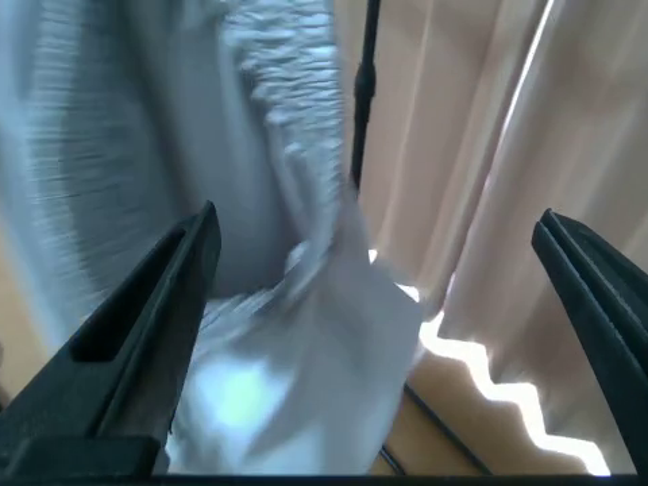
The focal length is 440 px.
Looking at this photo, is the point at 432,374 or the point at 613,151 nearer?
the point at 613,151

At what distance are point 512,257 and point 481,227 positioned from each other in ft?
0.29

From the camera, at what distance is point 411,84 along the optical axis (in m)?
0.89

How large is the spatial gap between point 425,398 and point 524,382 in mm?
260

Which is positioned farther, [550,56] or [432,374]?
[432,374]

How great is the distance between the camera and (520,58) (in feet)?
2.18

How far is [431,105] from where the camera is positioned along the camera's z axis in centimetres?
83.0

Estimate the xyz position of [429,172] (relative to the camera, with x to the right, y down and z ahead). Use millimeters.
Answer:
(229, -152, 927)

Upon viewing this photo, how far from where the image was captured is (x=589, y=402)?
3.116 feet

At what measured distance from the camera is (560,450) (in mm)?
973

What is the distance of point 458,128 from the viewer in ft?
2.69

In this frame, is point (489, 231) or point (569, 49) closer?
point (569, 49)

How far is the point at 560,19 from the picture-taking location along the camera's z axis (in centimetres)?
59.4

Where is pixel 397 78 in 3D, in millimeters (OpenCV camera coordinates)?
(156, -343, 906)

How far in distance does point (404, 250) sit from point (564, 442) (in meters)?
0.59

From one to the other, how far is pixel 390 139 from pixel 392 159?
5.5 cm

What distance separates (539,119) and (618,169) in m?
0.14

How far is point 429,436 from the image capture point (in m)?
1.00

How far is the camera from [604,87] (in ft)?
1.97

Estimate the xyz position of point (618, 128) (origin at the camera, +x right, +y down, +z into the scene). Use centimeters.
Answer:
(43.3, -16.8, 61.4)

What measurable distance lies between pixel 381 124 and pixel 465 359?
63.5 cm
